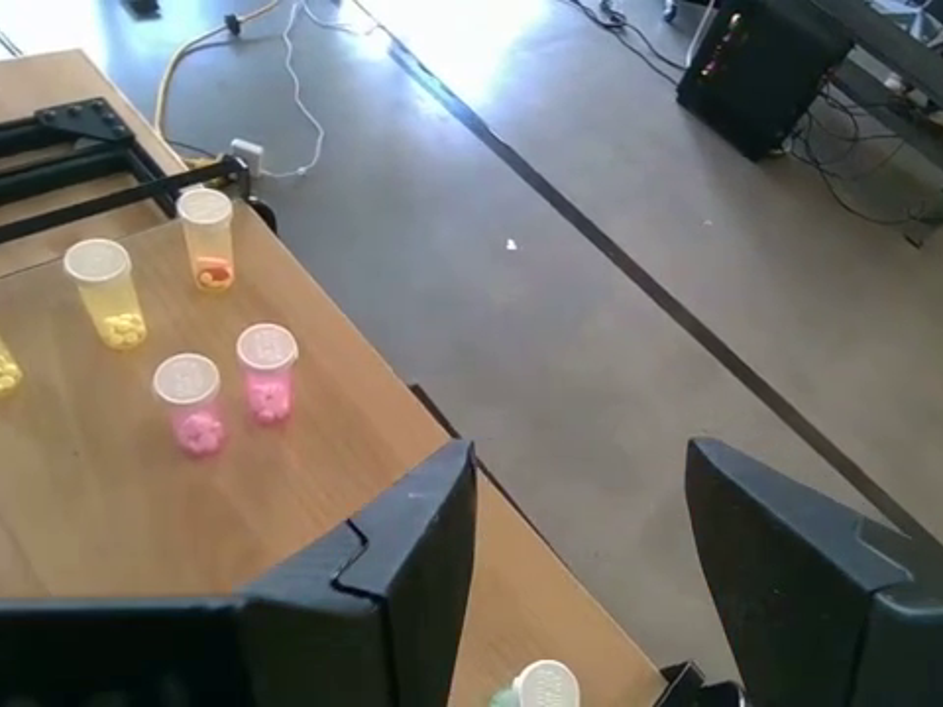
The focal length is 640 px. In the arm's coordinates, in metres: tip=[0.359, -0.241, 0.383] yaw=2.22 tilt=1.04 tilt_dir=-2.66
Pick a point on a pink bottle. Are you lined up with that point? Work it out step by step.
Pink bottle: pixel (268, 350)
Going straight down, the gripper lands at: (411, 702)
Error right in the image ≈ -0.093 m
Error up in the image ≈ 0.135 m
Image right, in the arm's axes = (cos(yaw), sin(yaw)) = (cos(2.22), sin(2.22)) = (-0.605, 0.797)
Image up, in the arm's axes = (-sin(yaw), cos(yaw)) = (-0.797, -0.605)
Move = error right * image right + error up * image up = -0.093 * (-0.605, 0.797) + 0.135 * (-0.797, -0.605) = (-0.051, -0.156) m
New position = tip + move = (0.359, -0.241) + (-0.051, -0.156) = (0.308, -0.397) m
Length of the move = sqrt((-0.051)^2 + (-0.156)^2) = 0.164 m
Lined up (within 0.02 m)? 0.164 >= 0.02, so no
